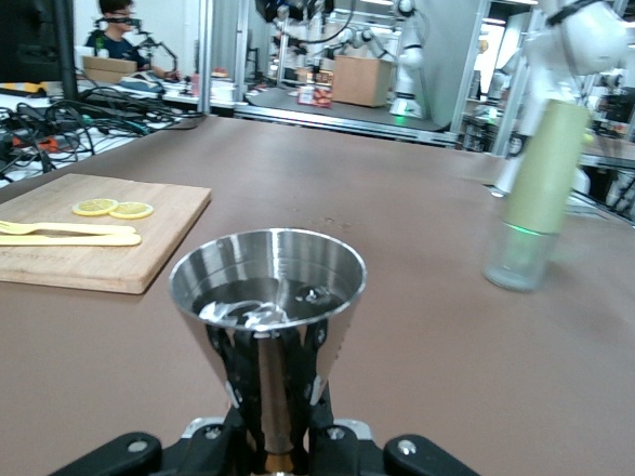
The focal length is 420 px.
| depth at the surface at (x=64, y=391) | 0.29 m |
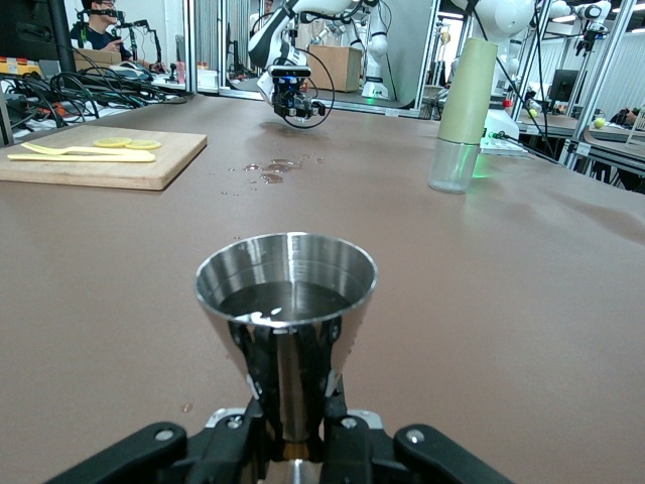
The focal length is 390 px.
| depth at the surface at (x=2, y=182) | 0.48 m |
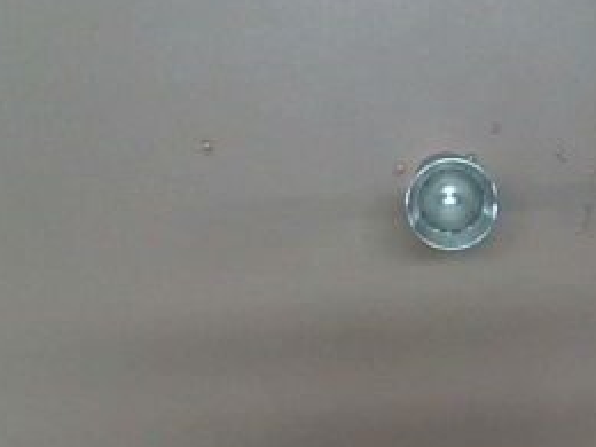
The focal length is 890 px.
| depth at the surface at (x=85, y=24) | 0.58 m |
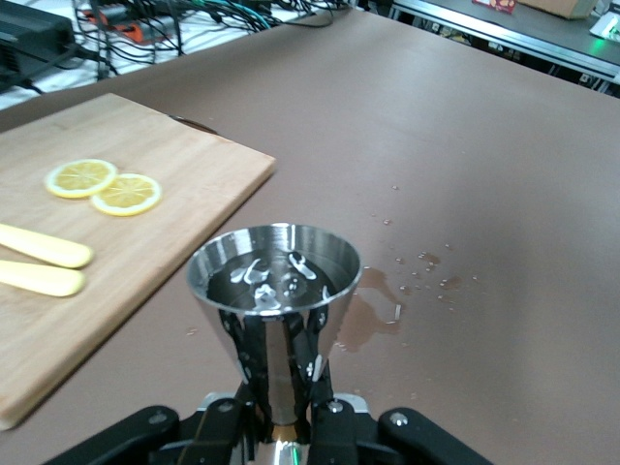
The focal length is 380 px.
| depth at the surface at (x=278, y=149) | 0.49 m |
